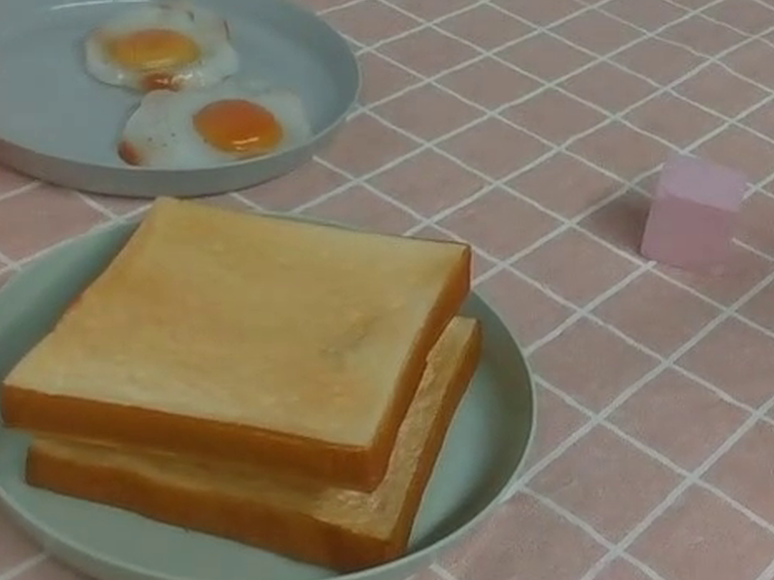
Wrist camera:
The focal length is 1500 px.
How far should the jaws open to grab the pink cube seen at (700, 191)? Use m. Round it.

It's about 0.04 m across.

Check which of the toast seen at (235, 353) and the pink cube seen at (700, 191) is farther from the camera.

It's the pink cube.

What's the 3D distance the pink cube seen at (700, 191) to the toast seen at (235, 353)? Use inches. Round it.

About 9 in apart.

